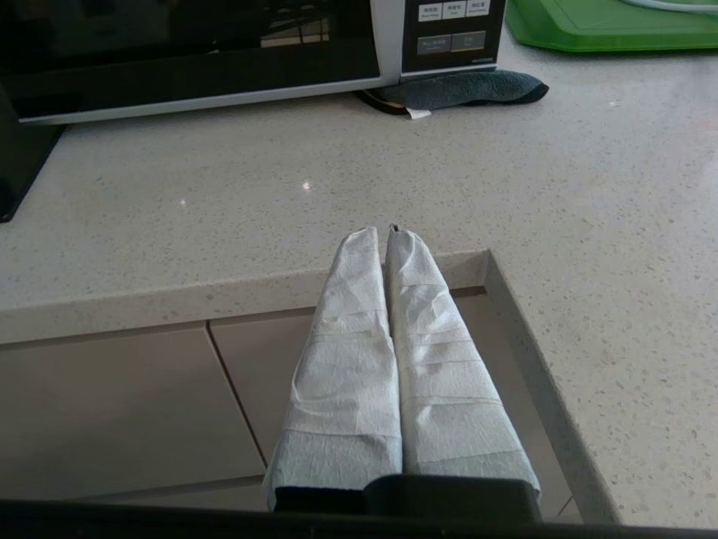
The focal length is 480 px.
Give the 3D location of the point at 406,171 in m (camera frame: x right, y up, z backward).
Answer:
(0.040, 0.086, -0.424)

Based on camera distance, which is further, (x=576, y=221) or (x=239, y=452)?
(x=239, y=452)

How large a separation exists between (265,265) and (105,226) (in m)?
0.151

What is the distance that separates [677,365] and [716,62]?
1.480 feet

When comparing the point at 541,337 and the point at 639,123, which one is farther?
the point at 639,123

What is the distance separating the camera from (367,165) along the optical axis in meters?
0.434

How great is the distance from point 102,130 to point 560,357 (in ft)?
1.590

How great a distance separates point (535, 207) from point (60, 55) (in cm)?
43.5

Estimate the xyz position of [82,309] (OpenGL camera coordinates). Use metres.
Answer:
(-0.199, -0.029, -0.332)

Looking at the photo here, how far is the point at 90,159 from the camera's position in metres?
0.456

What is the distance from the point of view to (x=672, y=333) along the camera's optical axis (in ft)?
0.981

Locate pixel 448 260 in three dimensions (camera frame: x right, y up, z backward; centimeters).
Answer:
(6.3, 0.7, -35.1)

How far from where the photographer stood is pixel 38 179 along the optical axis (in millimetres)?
434

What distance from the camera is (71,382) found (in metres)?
0.388

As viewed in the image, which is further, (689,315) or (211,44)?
(211,44)

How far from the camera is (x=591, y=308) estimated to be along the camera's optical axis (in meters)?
0.312

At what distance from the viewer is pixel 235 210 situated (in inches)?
15.52

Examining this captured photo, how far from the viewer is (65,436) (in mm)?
441

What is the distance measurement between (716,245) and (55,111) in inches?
22.49

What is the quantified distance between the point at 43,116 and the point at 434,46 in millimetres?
385

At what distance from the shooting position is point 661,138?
44.8 centimetres
